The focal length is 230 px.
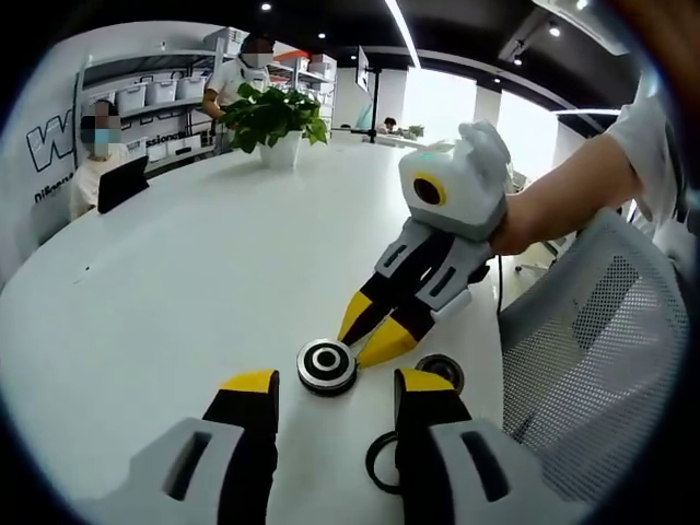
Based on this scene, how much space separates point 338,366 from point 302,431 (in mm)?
54

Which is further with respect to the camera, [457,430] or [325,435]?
[325,435]

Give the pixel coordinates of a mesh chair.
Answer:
(591,360)

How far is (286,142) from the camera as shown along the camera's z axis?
2.148ft

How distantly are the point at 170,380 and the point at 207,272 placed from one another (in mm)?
145

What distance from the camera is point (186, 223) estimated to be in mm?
350

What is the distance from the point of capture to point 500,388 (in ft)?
0.493

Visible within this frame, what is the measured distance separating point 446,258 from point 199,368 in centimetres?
21.6

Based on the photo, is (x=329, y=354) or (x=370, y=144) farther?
(x=370, y=144)

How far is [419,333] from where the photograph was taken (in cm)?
15.3

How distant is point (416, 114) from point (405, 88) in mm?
729

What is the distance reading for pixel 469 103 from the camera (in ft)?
12.053

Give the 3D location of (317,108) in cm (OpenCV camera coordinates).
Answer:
(-9.4, -51.7, 63.1)

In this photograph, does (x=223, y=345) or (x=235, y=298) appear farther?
(x=235, y=298)

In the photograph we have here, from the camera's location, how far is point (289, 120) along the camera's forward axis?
1.912 feet

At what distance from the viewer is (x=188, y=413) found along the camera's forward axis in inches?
4.51

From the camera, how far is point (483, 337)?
0.200m

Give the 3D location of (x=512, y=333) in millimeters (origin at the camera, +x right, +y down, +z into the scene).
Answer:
(191, 77, 207)
